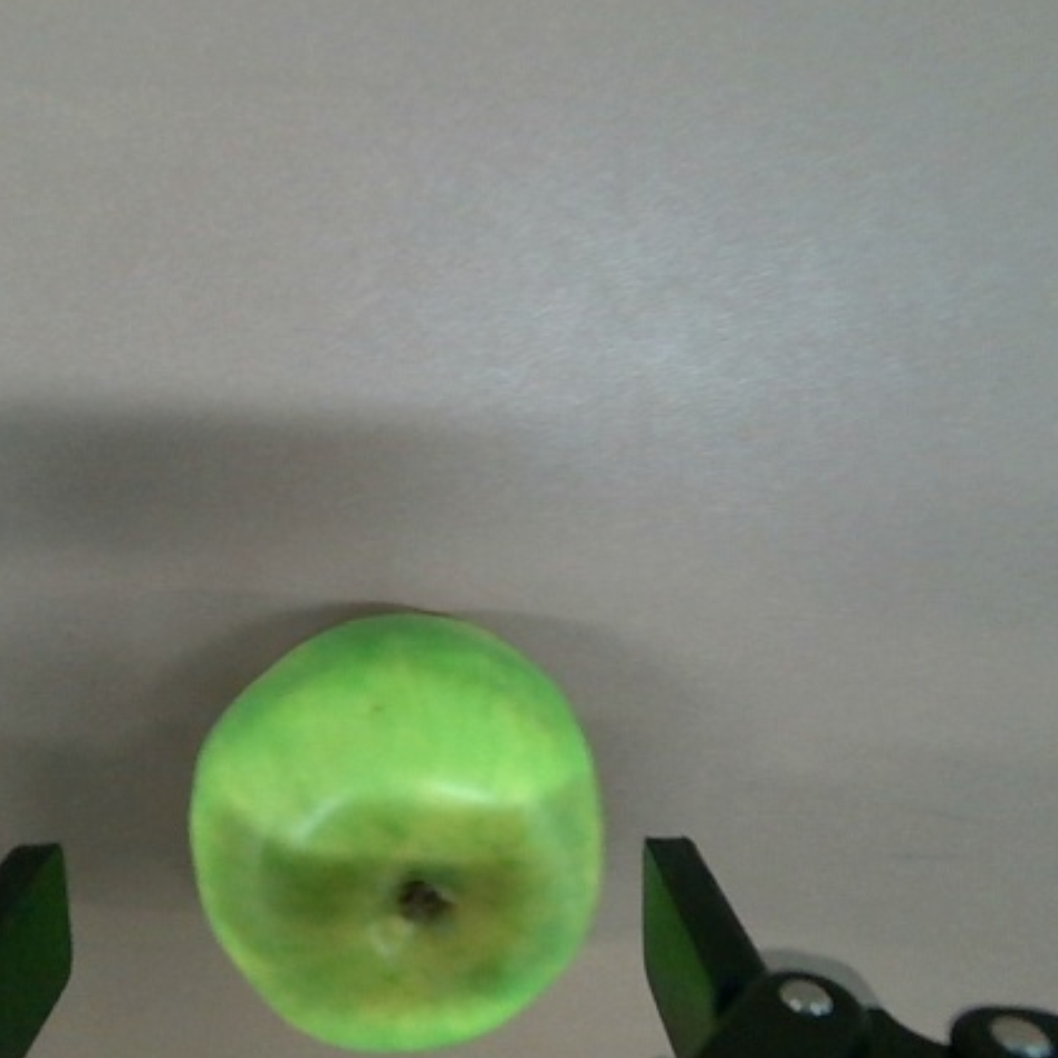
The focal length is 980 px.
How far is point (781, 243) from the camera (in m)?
0.211
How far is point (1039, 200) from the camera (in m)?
0.210
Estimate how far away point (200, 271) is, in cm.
21.2
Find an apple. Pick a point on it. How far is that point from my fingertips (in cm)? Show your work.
Where the fingertips would meet: pixel (355, 859), depth ≈ 16.4 cm
Apple: pixel (400, 829), depth ≈ 16.0 cm
Forward = object depth - fingertip depth = 16.0 - 16.4 = -0.4 cm
Right of the fingertips ≈ 0.8 cm
Down from the fingertips ≈ -0.6 cm
Total distance = sqrt(forward^2 + right^2 + down^2) = sqrt((-0.4)^2 + 0.8^2 + (-0.6)^2) = 1.1 cm
